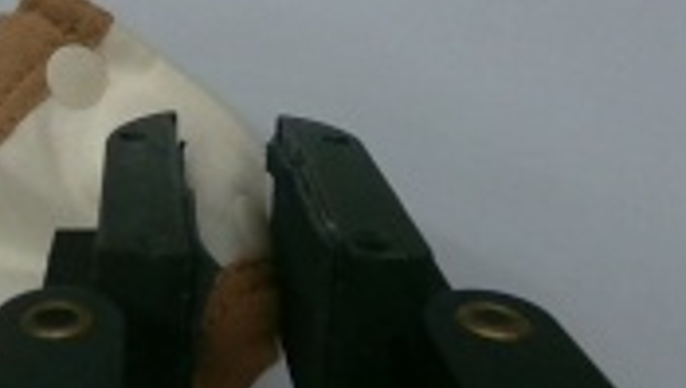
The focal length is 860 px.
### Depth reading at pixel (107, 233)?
7.5 cm.

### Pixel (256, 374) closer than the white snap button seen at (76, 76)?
Yep.

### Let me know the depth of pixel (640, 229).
15.9 cm.

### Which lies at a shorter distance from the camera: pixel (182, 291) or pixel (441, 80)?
Pixel (182, 291).

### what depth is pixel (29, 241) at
12.2 cm.

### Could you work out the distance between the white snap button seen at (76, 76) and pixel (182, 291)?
5.8 cm.

